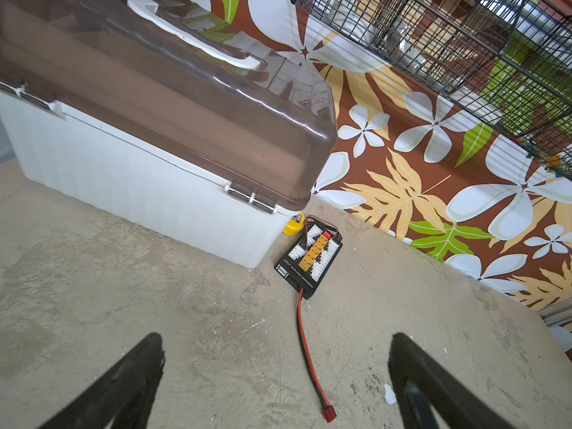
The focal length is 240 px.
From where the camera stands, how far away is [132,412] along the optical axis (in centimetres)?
7.7

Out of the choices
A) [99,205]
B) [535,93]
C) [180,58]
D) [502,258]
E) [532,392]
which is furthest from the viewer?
[502,258]

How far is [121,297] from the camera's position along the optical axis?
9.95 inches

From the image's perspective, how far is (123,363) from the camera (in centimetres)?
7.4

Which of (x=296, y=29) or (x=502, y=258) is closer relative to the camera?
(x=296, y=29)

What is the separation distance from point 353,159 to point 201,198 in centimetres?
37.2

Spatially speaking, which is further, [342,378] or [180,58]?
[342,378]

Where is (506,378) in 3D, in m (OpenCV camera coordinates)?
(0.390, 0.271, 0.445)

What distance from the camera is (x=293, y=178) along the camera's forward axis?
0.774ft

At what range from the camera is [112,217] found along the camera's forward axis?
30.3 centimetres

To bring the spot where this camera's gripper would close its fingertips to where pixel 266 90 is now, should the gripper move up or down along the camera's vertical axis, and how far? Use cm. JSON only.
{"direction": "up", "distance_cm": 14.8}

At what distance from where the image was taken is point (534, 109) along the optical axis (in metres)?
0.413

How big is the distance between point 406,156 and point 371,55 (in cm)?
19.8

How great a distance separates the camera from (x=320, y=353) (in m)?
0.315

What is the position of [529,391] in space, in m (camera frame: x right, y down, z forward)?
(0.433, 0.295, 0.449)

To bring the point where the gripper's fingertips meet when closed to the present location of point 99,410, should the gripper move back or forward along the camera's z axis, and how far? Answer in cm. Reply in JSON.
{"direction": "back", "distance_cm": 3.4}

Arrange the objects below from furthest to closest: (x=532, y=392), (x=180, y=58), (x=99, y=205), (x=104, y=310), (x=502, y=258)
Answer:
1. (x=502, y=258)
2. (x=532, y=392)
3. (x=99, y=205)
4. (x=104, y=310)
5. (x=180, y=58)

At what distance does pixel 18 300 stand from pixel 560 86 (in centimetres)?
74.3

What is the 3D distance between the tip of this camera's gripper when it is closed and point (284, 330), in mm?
235

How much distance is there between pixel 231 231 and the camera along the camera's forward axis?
0.287 metres

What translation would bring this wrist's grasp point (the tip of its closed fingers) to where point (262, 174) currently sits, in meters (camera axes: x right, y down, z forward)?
(-0.018, -0.087, 0.140)

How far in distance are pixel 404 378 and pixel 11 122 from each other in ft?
1.206

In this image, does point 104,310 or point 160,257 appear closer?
point 104,310

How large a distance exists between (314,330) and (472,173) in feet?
1.463

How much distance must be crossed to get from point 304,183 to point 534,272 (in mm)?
738

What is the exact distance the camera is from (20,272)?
22.6cm

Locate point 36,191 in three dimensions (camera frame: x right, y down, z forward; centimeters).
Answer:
(-30.5, -2.6, 28.0)
